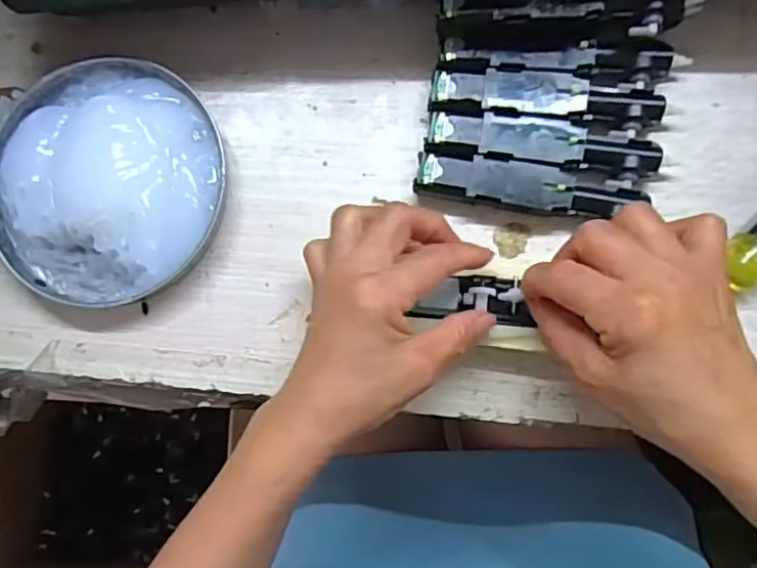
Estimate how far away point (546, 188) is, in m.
0.328
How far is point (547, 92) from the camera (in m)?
0.332
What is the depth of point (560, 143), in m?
0.331
